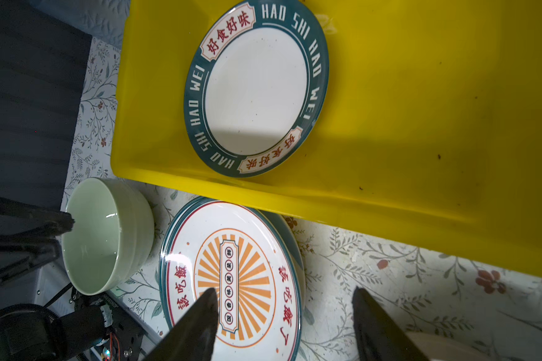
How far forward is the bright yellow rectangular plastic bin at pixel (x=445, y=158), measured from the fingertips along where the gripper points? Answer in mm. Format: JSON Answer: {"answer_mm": 107}
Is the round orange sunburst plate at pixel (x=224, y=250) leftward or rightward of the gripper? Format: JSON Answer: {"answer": "left"}
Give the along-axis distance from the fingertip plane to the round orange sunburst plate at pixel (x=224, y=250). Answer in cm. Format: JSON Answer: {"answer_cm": 13.0}
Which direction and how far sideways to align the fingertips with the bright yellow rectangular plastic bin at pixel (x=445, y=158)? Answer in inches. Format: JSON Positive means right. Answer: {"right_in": 5.5}
